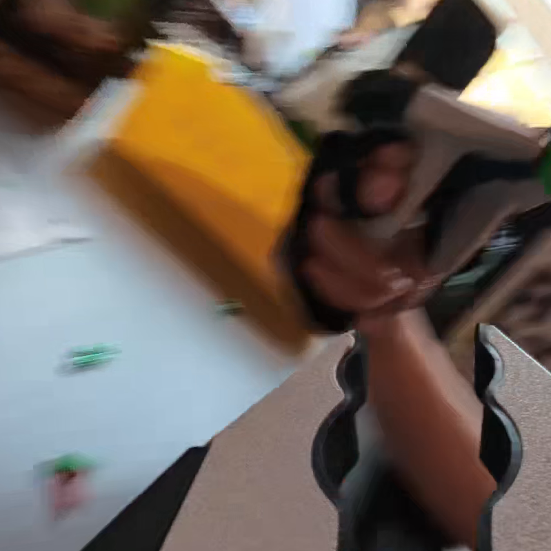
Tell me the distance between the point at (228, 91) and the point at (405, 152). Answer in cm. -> approx. 55.0 cm
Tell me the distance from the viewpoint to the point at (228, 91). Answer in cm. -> approx. 74.7 cm
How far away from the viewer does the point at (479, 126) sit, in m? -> approx. 0.192 m
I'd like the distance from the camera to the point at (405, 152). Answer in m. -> approx. 0.229 m
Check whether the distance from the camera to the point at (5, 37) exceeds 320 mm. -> yes
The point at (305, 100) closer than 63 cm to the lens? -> no
